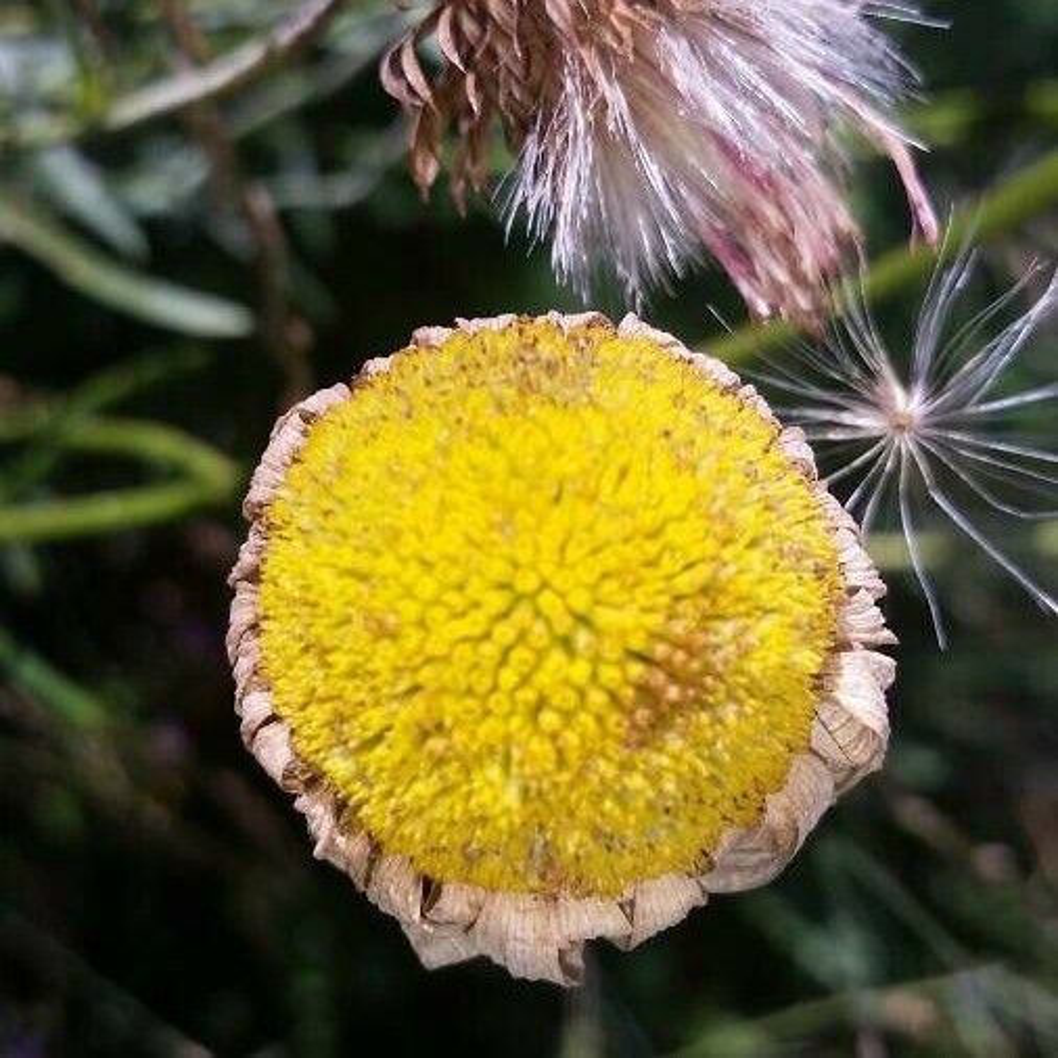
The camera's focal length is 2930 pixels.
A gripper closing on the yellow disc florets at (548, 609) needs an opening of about 1.6 cm.
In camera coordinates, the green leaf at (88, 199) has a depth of 12.1 cm.
